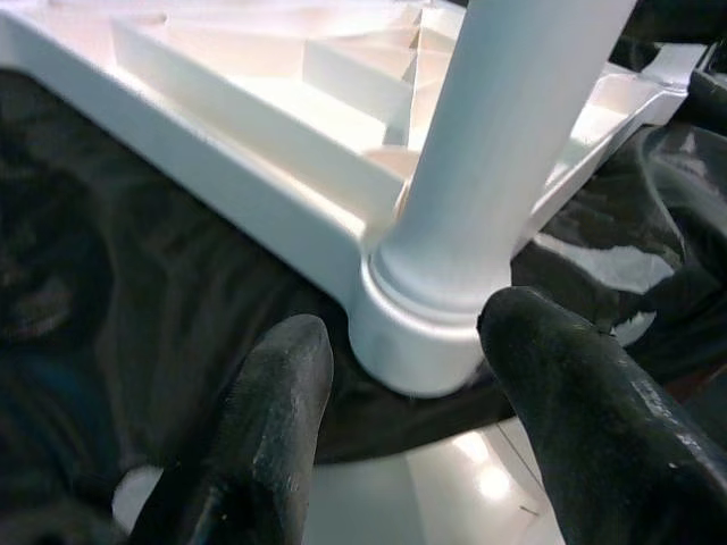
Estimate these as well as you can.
Seen from the camera, which is farther off, the spot at pixel column 529, row 384 or the spot at pixel column 408, row 241? Reply in plain English. Answer: Looking at the spot at pixel column 529, row 384 and the spot at pixel column 408, row 241, the one further back is the spot at pixel column 408, row 241.
How far are the spot at pixel column 541, row 323 and the spot at pixel column 273, row 421 from each other? Reply in plain English. Answer: The actual distance between the spot at pixel column 541, row 323 and the spot at pixel column 273, row 421 is close to 4.9cm.
I need the actual distance from the spot at pixel column 408, row 241 to the spot at pixel column 585, row 348, not the on-screen one. Reply in plain English. Answer: The distance of the spot at pixel column 408, row 241 from the spot at pixel column 585, row 348 is about 8.3cm.
Which one is less deep in the scene, the spot at pixel column 248, row 486 or the spot at pixel column 541, row 323? Reply in plain English. Answer: Of the two, the spot at pixel column 248, row 486 and the spot at pixel column 541, row 323, the one nearest the camera is the spot at pixel column 248, row 486.
So how far away from us is the spot at pixel column 585, row 348 in this picture? Reply in plain English. Answer: The spot at pixel column 585, row 348 has a depth from the camera of 7.1cm.
Estimate the true distance between the spot at pixel column 529, row 384 and the spot at pixel column 595, row 436. Reply in plain English. Answer: The spot at pixel column 529, row 384 and the spot at pixel column 595, row 436 sit about 1.7cm from each other.
Could you estimate how far the spot at pixel column 595, row 436 is from the camera? Reply in plain English. Answer: In camera coordinates, the spot at pixel column 595, row 436 has a depth of 6.4cm.
What is the distance between the camera and the spot at pixel column 273, row 421? Reply in plain English. Answer: Looking through the camera, the spot at pixel column 273, row 421 is about 6.4cm away.
